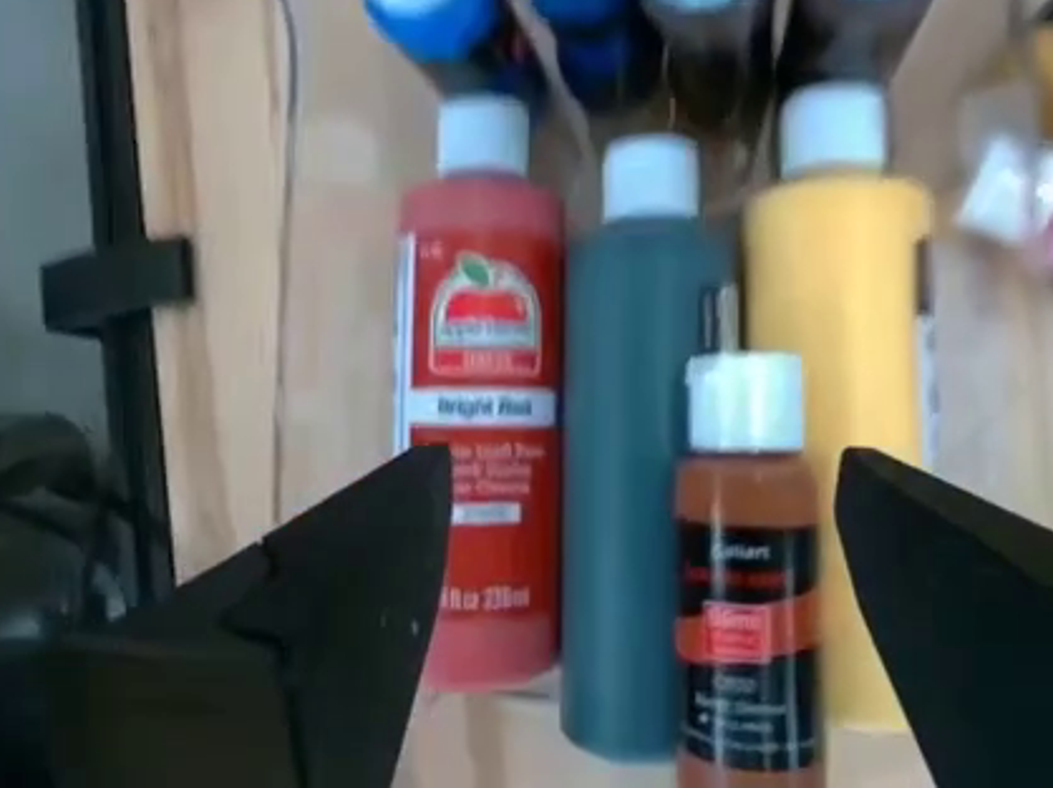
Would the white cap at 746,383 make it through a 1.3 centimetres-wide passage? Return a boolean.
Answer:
false
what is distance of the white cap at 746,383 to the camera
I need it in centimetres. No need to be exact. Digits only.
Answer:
18
